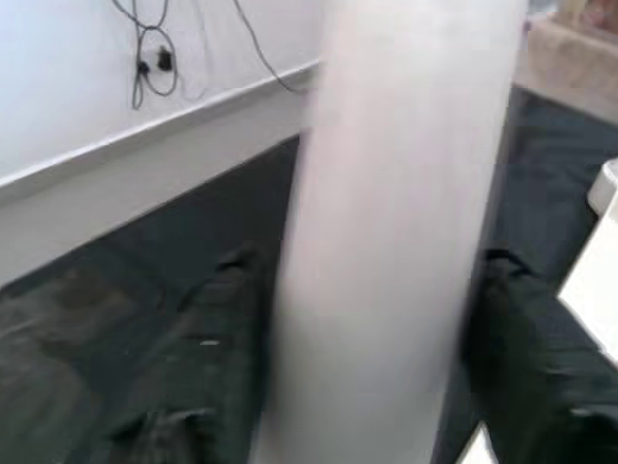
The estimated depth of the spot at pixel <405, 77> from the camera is 72 millimeters.
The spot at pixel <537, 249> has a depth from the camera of 395 millimeters.
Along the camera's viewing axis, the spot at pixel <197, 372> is 62 millimeters out.
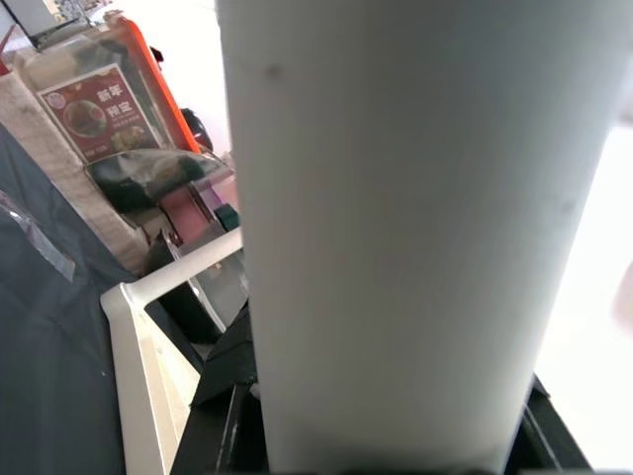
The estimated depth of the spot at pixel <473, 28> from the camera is 39 millimeters.
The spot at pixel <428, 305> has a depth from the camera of 49 millimeters.
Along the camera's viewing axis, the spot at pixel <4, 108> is 857 millimeters out.
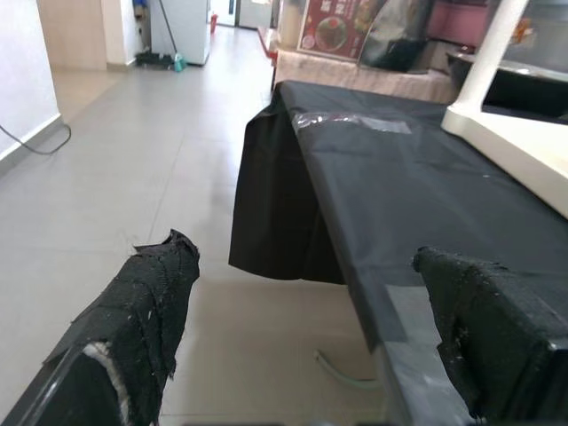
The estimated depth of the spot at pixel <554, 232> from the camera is 390 millimeters.
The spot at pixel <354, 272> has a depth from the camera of 276 millimeters.
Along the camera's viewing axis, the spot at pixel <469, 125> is 582 millimeters out.
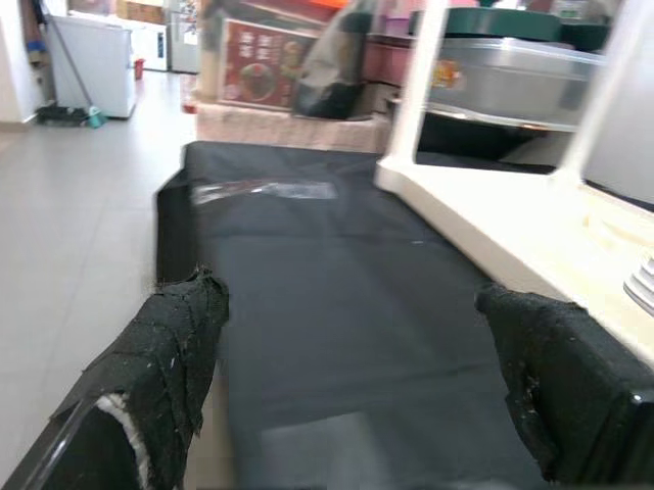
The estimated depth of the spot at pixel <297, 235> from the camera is 446 millimeters.
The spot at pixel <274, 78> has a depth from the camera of 1039 millimeters.
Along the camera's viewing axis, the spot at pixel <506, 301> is 93 millimeters out.
